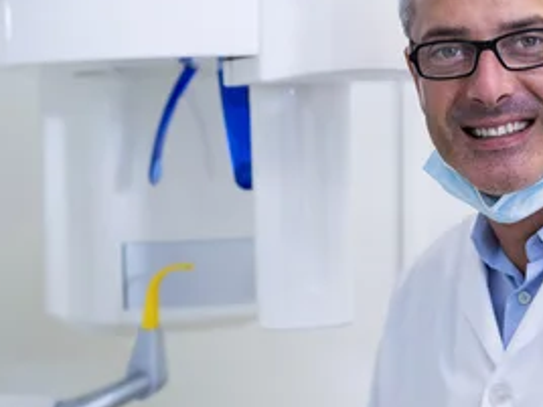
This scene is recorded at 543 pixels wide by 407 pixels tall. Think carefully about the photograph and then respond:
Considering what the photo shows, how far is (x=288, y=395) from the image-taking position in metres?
1.91

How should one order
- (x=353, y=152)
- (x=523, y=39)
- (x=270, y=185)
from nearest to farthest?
(x=523, y=39) < (x=270, y=185) < (x=353, y=152)

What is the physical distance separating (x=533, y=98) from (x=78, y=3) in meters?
0.41

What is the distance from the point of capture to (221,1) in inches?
49.5

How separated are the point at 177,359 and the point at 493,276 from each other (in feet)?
2.40

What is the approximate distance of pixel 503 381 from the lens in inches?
46.1

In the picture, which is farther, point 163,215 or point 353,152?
point 353,152

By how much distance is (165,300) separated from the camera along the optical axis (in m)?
1.45

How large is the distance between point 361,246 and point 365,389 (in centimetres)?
19

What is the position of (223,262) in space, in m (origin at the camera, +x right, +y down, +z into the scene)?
(-0.05, 0.06, 1.45)

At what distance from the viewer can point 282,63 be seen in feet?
4.13

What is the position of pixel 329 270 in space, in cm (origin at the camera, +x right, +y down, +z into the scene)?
(6, 6, 137)

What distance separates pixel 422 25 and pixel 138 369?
54 cm

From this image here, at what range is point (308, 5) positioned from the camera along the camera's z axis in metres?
1.26

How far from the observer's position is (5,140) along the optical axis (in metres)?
1.91

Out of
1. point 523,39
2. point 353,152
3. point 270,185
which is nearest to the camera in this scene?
point 523,39

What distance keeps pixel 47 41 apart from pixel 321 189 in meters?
0.29

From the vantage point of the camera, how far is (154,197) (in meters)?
1.43

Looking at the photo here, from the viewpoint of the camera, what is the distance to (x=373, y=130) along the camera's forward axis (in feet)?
6.13

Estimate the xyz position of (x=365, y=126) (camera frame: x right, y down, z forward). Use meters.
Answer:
(0.12, -0.10, 1.87)

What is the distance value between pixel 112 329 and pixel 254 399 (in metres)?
0.48

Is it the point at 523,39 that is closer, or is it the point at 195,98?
the point at 523,39

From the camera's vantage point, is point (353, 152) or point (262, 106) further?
point (353, 152)
